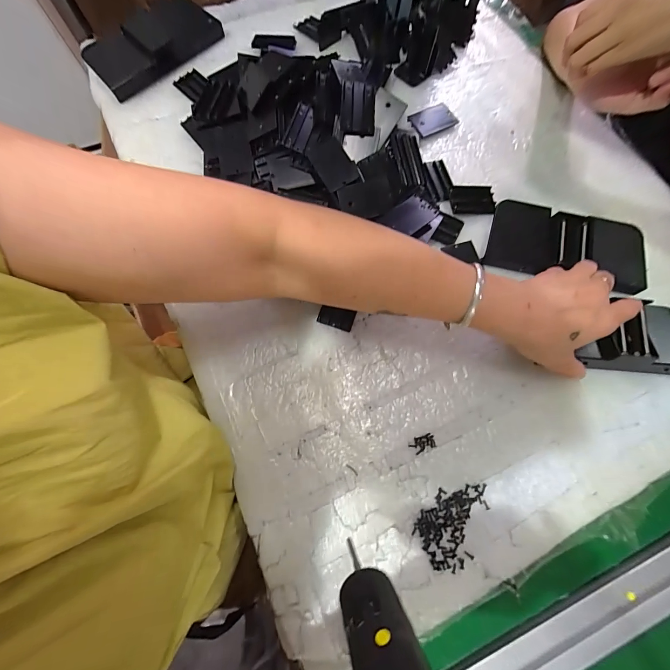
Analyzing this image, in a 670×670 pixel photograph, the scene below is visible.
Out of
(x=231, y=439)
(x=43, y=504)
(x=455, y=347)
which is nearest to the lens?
(x=43, y=504)

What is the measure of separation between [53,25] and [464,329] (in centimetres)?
150.9

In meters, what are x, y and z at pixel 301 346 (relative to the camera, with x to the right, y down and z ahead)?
(-0.033, 0.012, 0.324)

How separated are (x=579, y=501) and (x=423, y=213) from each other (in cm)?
30.7

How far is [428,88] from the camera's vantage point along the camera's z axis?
0.413 m

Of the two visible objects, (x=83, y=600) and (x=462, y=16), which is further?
(x=462, y=16)

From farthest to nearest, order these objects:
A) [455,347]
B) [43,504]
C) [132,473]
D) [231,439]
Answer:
[455,347], [231,439], [132,473], [43,504]

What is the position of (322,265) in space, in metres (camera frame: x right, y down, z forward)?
(-0.008, -0.047, 0.218)

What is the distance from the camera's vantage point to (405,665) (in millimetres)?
136

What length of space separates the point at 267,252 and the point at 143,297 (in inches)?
3.08

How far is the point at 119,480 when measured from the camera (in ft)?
0.526

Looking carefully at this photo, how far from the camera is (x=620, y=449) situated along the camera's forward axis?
30.1cm

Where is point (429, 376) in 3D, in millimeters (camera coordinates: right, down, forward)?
(93, 41, 318)

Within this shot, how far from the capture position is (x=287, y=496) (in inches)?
11.22

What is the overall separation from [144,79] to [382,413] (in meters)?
0.483

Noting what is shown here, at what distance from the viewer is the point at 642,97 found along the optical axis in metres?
0.322

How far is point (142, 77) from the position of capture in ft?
1.284

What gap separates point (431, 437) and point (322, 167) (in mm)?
295

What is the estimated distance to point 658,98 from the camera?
0.305 meters

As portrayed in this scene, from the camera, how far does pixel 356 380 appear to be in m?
0.316

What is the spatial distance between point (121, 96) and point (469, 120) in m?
0.424

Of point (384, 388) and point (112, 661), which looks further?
point (384, 388)

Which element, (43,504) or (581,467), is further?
(581,467)
